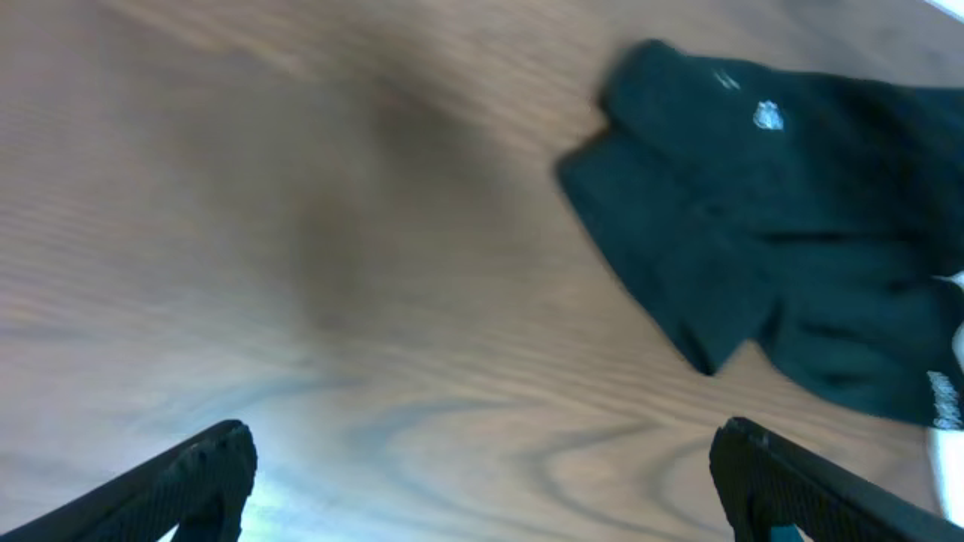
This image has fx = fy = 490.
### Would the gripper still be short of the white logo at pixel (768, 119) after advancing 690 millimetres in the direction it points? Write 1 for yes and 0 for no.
0

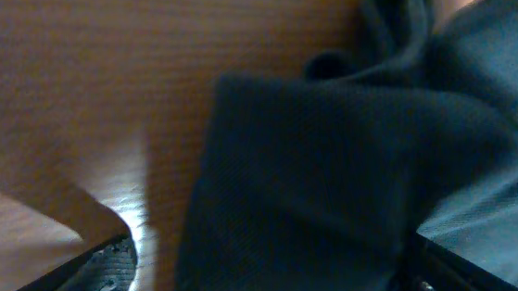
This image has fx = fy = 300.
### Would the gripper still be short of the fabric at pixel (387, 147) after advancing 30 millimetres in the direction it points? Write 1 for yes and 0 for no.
0

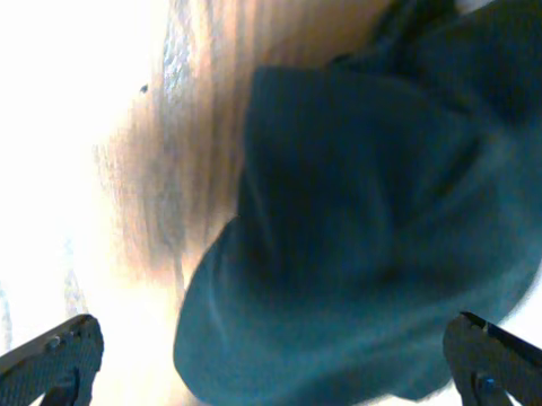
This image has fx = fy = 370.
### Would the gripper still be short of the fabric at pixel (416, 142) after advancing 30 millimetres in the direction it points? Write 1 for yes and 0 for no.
1

